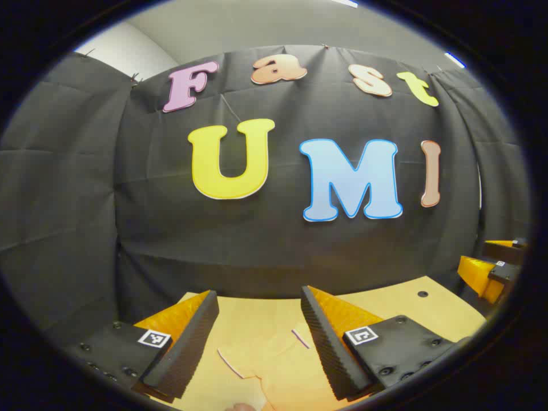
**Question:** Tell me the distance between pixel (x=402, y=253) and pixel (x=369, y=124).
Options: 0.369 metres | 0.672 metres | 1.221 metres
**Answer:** 0.672 metres

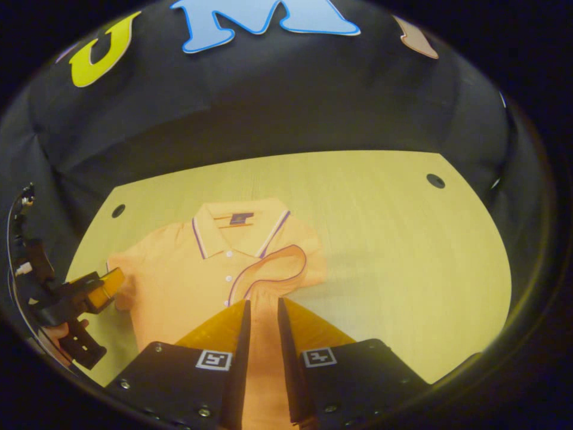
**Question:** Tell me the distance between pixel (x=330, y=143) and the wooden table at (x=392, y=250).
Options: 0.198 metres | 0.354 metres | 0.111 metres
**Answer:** 0.354 metres

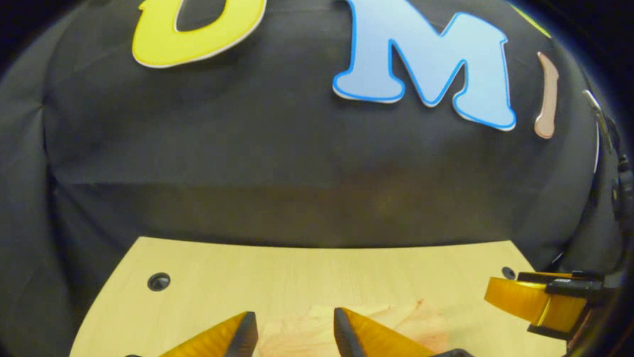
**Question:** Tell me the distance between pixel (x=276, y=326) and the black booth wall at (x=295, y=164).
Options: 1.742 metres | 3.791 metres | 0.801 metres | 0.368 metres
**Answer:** 0.368 metres

